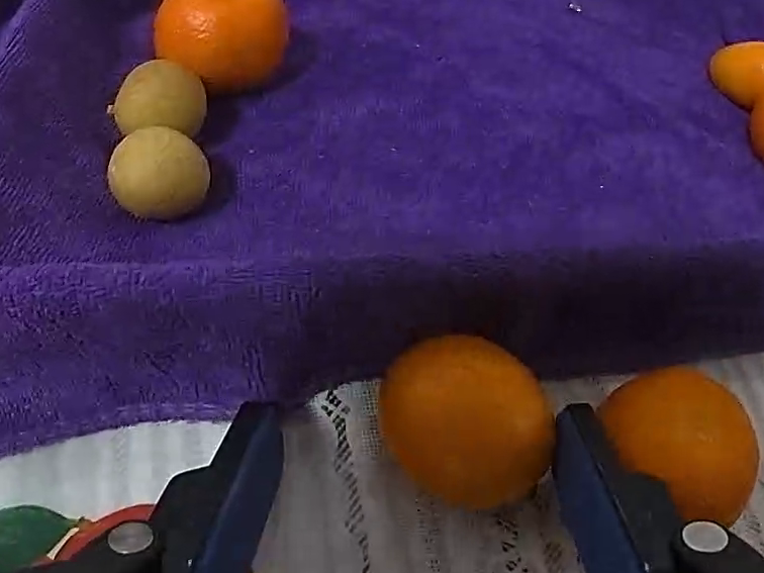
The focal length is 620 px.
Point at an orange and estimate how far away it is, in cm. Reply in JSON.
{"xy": [468, 425], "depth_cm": 10.5}
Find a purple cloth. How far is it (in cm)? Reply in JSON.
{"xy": [490, 138], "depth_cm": 19.2}
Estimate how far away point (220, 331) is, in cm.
10.6
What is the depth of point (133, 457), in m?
0.115
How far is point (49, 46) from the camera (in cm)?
14.9
